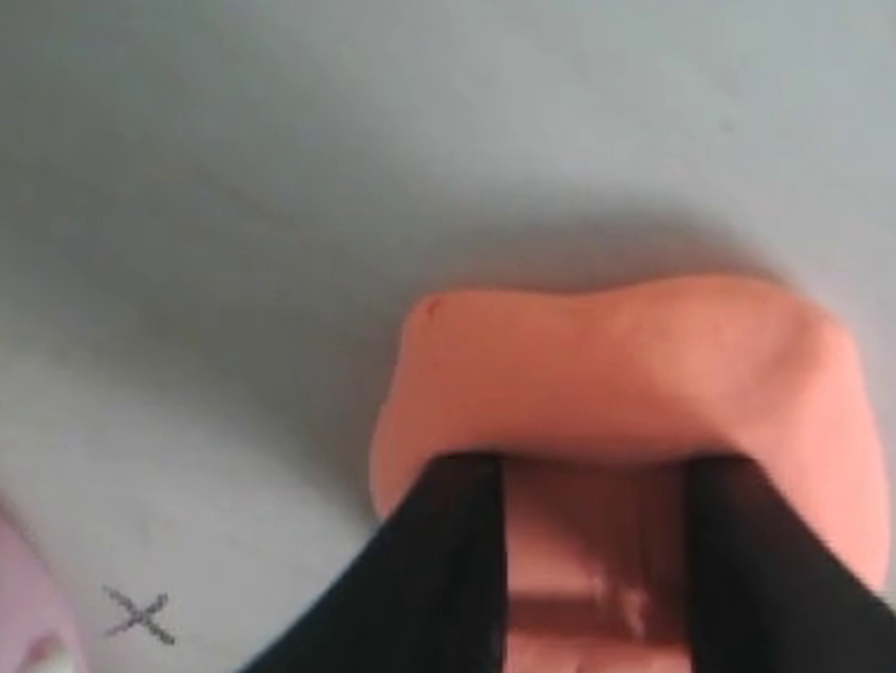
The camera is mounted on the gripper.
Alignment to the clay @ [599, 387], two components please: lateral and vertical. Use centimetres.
Left 0.0 centimetres, then up 1.8 centimetres
